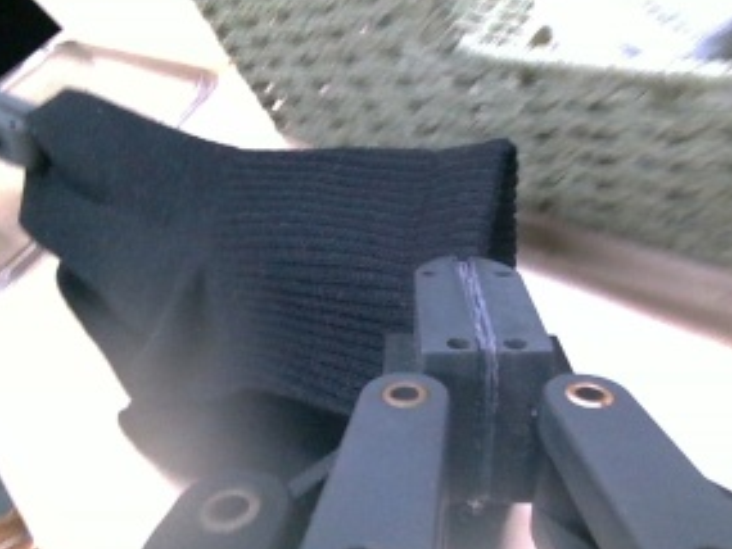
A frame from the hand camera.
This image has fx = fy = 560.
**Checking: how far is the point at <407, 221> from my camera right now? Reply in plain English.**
Roughly 141 millimetres from the viewpoint.

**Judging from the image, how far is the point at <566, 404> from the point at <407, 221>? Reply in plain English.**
81 millimetres

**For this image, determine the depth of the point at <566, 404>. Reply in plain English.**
The depth is 67 millimetres.

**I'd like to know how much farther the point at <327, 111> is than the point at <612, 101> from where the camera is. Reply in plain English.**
About 110 millimetres further away.

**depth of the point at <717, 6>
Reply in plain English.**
222 millimetres, roughly.

